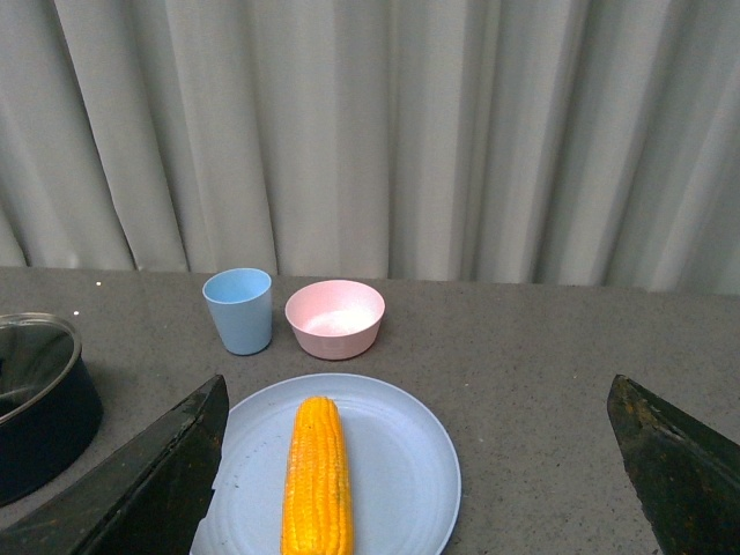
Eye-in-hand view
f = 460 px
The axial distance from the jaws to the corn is 12.8 centimeters.
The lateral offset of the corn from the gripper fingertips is 4.6 centimeters to the left.
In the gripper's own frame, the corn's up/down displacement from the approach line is 22.9 centimeters down.
